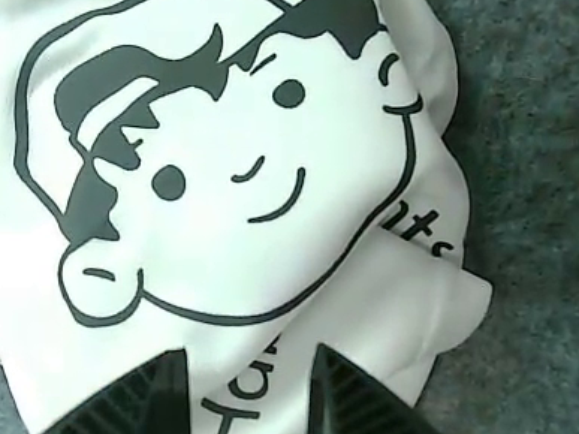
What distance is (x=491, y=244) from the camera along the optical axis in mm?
236

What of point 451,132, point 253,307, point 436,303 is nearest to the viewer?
point 253,307

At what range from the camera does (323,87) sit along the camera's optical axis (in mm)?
192

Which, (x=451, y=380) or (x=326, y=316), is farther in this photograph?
(x=451, y=380)

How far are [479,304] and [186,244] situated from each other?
0.089m

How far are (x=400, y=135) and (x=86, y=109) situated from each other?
9.8 cm

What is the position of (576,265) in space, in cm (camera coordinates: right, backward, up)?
(9.3, -23.0, -1.6)

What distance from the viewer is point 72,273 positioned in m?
0.195

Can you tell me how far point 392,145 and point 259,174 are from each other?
3.6cm

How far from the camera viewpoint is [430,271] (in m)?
0.205

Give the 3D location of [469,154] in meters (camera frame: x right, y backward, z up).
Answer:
(0.061, -0.239, 0.021)

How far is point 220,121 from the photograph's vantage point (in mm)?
197

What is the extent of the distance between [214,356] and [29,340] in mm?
65

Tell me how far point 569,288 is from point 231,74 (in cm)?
13.0

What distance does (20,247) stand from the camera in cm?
20.6

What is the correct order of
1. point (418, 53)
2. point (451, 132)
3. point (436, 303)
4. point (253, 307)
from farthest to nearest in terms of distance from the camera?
1. point (451, 132)
2. point (418, 53)
3. point (436, 303)
4. point (253, 307)

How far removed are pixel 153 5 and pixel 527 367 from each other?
0.577ft

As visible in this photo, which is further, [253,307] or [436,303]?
[436,303]

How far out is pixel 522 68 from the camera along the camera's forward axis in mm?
237

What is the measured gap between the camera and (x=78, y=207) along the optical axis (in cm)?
20.0

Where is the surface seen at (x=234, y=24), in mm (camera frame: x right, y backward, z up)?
(-18, -217, 61)

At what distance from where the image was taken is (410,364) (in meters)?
0.198

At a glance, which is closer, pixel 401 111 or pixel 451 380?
pixel 401 111
